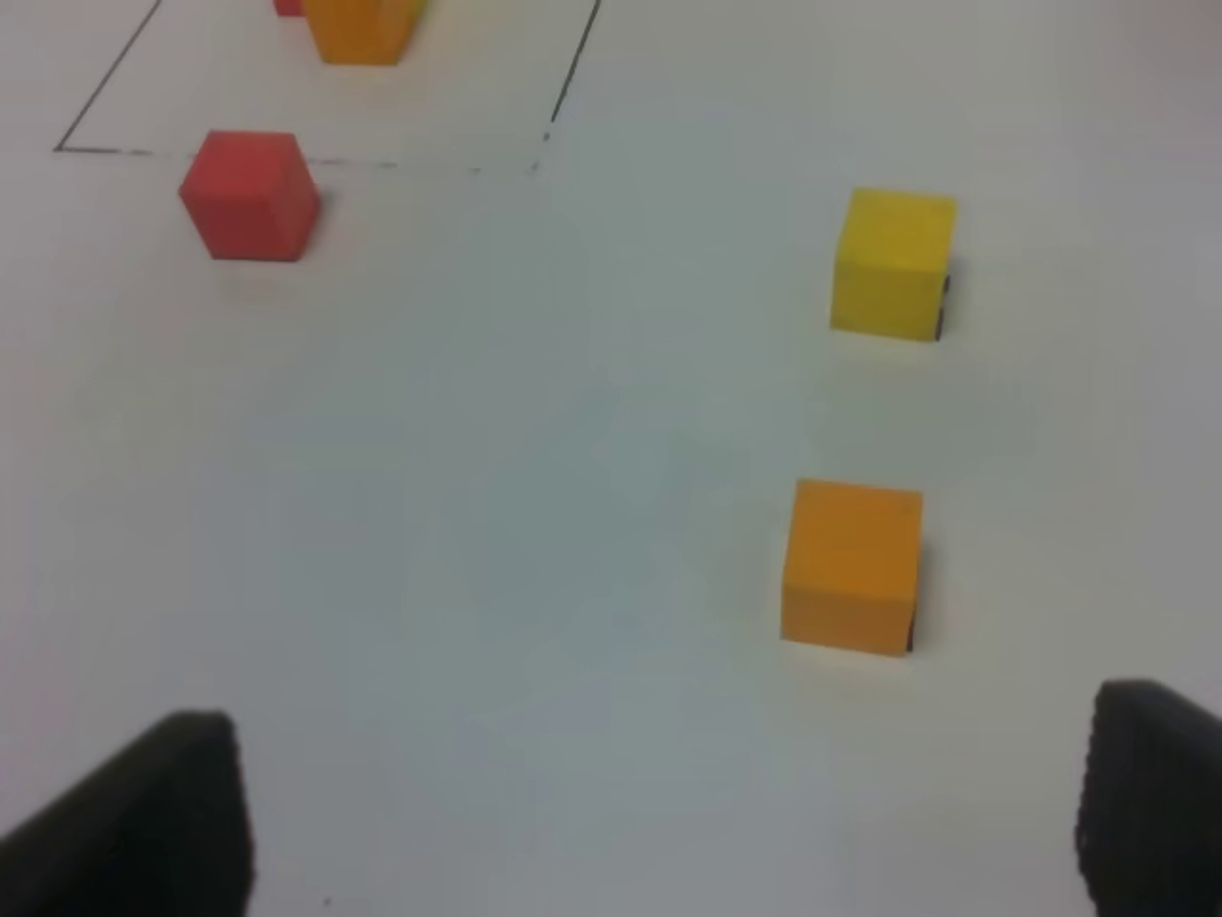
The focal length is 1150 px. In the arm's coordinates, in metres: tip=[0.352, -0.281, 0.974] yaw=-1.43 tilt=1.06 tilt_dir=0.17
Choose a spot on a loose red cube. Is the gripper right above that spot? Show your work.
Loose red cube: pixel (247, 195)
Where the gripper would land: below the picture
Error right in the picture: about -0.155 m
Error up in the picture: about 0.317 m
Picture right, in the arm's axes = (cos(yaw), sin(yaw)) = (cos(-1.43), sin(-1.43)) = (0.140, -0.990)
Picture up, in the arm's axes = (-sin(yaw), cos(yaw)) = (0.990, 0.140)
Move = error right * picture right + error up * picture up = -0.155 * (0.140, -0.990) + 0.317 * (0.990, 0.140) = (0.292, 0.198) m
Goal = tip + move = (0.352, -0.281) + (0.292, 0.198) = (0.644, -0.083) m
Length of the move = sqrt(0.292^2 + 0.198^2) = 0.353 m
Lined up (within 0.02 m)? 0.353 >= 0.02, so no
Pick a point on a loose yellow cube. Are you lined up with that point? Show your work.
Loose yellow cube: pixel (892, 264)
Where the gripper would land: below the picture
Error right in the picture: about 0.089 m
Error up in the picture: about 0.266 m
Picture right, in the arm's axes = (cos(yaw), sin(yaw)) = (cos(-1.43), sin(-1.43)) = (0.140, -0.990)
Picture up, in the arm's axes = (-sin(yaw), cos(yaw)) = (0.990, 0.140)
Move = error right * picture right + error up * picture up = 0.089 * (0.140, -0.990) + 0.266 * (0.990, 0.140) = (0.276, -0.051) m
Goal = tip + move = (0.352, -0.281) + (0.276, -0.051) = (0.628, -0.332) m
Length of the move = sqrt(0.276^2 + (-0.051)^2) = 0.281 m
Lined up (within 0.02 m)? 0.281 >= 0.02, so no
